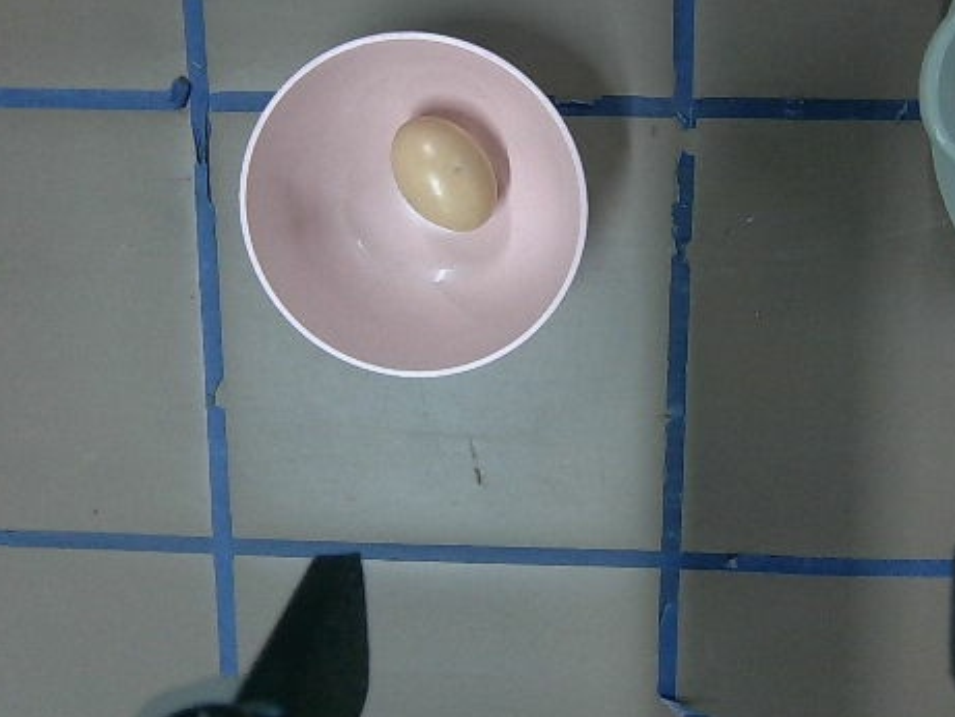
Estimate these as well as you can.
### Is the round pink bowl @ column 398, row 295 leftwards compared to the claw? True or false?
true

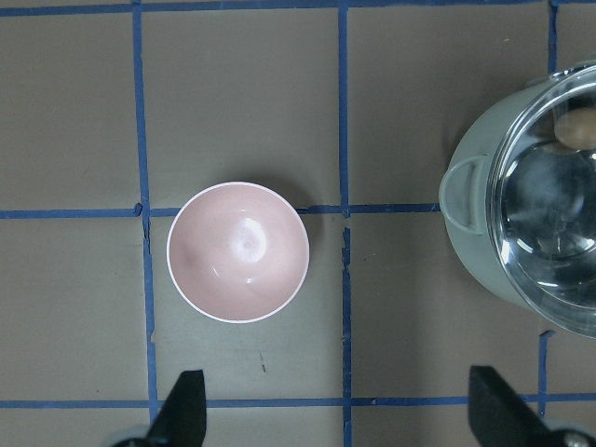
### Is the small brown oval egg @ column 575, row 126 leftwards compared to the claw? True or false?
false

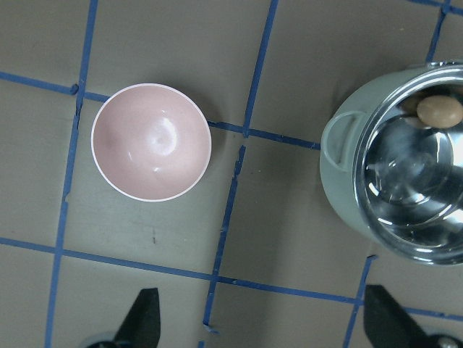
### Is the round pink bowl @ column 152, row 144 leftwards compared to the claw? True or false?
true

